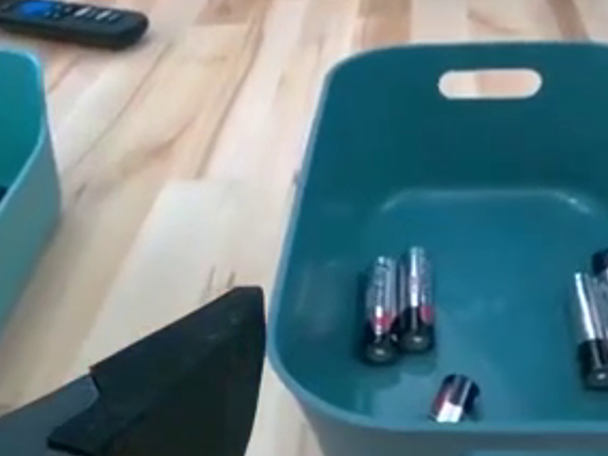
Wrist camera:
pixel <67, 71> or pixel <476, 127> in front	Pixel <476, 127>
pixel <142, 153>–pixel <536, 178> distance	22.8 centimeters
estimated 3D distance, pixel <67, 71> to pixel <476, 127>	32.5 centimeters
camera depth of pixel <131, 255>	34.8 centimeters
